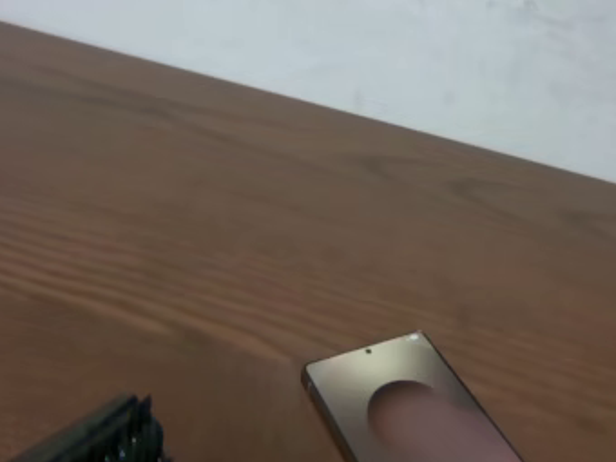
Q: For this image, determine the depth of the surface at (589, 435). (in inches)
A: I'd say 12 inches.
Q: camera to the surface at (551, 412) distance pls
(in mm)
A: 313 millimeters or so.
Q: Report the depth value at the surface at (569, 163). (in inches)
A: Estimated at 23 inches.
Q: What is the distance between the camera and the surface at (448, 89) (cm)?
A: 58 centimeters, roughly.
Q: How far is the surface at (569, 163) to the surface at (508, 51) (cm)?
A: It's about 14 centimeters.
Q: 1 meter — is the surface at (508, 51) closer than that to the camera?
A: Yes
